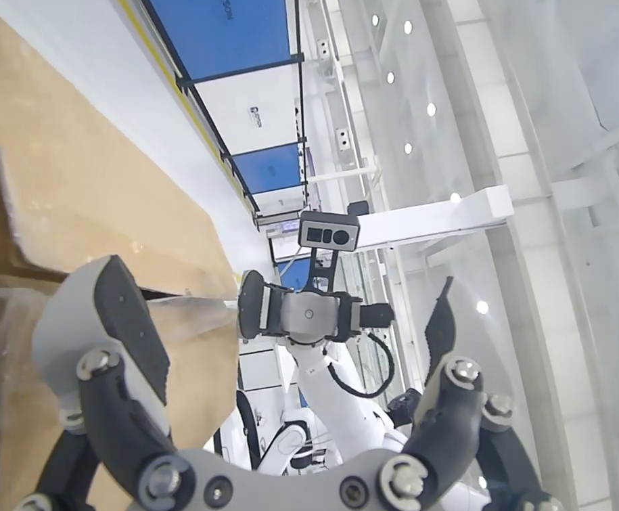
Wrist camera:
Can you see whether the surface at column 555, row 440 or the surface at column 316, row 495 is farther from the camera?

surface at column 555, row 440

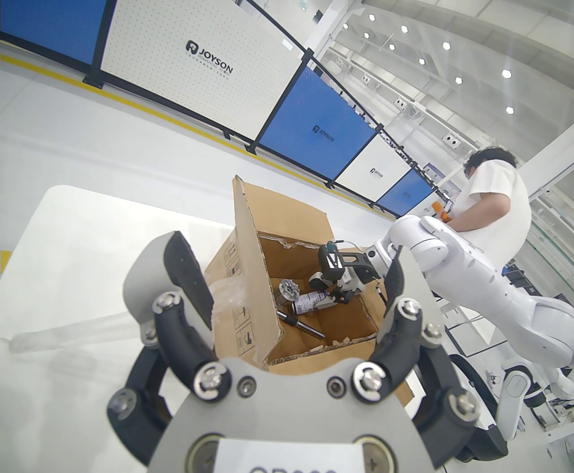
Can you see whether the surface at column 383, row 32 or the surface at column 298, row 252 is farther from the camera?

surface at column 383, row 32

